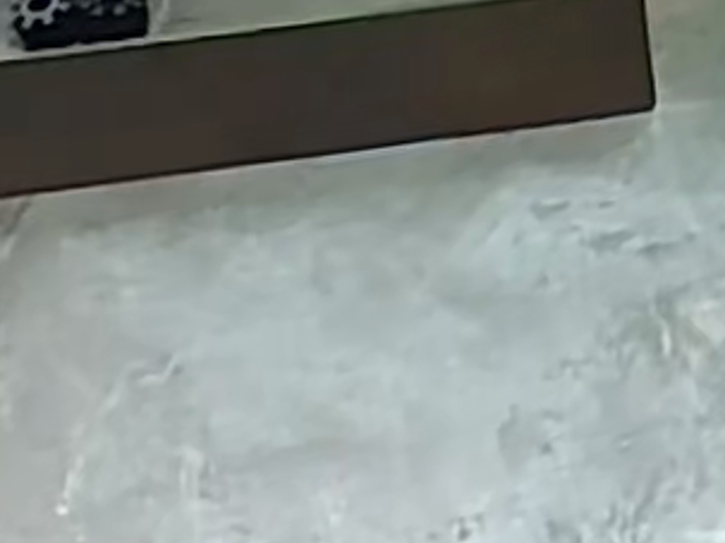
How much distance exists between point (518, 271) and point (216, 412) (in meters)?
0.086

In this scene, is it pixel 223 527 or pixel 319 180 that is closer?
pixel 223 527

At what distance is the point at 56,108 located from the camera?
426 mm

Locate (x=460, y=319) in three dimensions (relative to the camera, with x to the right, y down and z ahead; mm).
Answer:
(25, 12, 394)

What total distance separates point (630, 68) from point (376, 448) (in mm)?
135

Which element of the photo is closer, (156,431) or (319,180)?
(156,431)

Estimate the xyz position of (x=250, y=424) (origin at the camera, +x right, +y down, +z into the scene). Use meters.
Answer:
(-0.028, 0.037, 0.380)

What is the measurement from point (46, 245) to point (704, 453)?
0.587 ft

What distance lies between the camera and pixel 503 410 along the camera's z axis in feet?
1.244

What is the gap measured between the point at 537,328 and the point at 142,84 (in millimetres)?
130

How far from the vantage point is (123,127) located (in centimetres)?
42.9

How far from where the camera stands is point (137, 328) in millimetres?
397

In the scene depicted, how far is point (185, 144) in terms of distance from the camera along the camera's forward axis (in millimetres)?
432

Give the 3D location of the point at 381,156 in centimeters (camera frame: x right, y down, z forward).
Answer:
(0.5, -3.2, 43.0)

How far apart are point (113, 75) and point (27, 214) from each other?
0.045 m

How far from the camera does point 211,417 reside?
382mm

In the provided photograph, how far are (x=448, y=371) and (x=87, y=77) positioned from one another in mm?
131

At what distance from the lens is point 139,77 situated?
1.406 feet

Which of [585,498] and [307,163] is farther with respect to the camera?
[307,163]

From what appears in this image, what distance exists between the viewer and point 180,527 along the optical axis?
14.36 inches

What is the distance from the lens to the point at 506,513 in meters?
0.363
